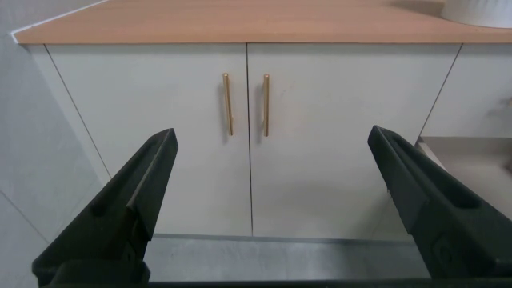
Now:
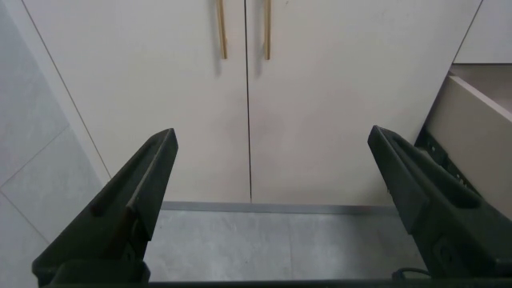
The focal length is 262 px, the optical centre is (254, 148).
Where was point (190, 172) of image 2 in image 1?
[199, 212]
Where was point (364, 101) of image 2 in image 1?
[348, 161]
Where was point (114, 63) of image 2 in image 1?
[138, 133]
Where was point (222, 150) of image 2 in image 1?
[227, 196]
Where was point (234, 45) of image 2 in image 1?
[238, 121]
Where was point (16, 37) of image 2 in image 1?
[58, 115]
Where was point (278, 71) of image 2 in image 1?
[275, 140]
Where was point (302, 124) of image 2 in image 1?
[296, 178]
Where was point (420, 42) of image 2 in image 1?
[393, 121]
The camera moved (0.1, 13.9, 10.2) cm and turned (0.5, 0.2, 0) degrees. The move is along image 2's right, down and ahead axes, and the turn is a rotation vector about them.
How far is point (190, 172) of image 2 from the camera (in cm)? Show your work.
In image 1: (199, 212)
Lens distortion: small
With the camera's turn undone = (199, 212) rotated by (-0.5, -0.2, 0) degrees = (198, 214)
Shift in y = 214 - 172 = 42 px
Pixels from centre = 214 - 148 = 66 px
Depth = (focal length × move down - pixels from centre × move ahead) / shift = (262 × 13.9 - 66 × 10.2) / 42 = (3641.8 - 673.2) / 42 = 2968.6 / 42 = 70.7 cm
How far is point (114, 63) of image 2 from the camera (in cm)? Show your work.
In image 1: (138, 133)
Lens distortion: small
With the camera's turn undone = (138, 133) rotated by (-0.5, -0.2, 0) degrees = (137, 135)
Shift in y = 135 - 63 = 72 px
Pixels from centre = 135 - 148 = -13 px
Depth = (focal length × move down - pixels from centre × move ahead) / shift = (262 × 13.9 - (-13) × 10.2) / 72 = (3641.8 - (-132.6)) / 72 = 3774.4 / 72 = 52.4 cm
